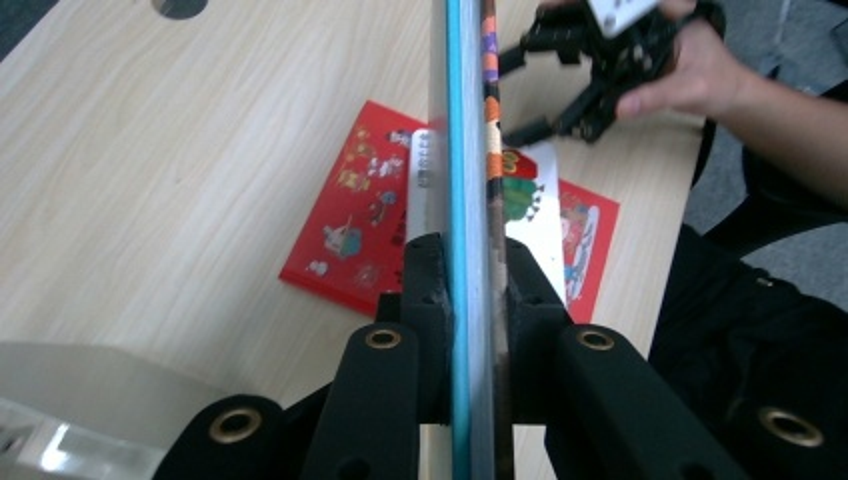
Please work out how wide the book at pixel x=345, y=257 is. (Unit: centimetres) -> Just about 7.6 centimetres.
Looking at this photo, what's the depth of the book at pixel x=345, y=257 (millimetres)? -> 345 millimetres or so.
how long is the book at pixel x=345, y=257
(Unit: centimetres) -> About 17.2 centimetres, I think.
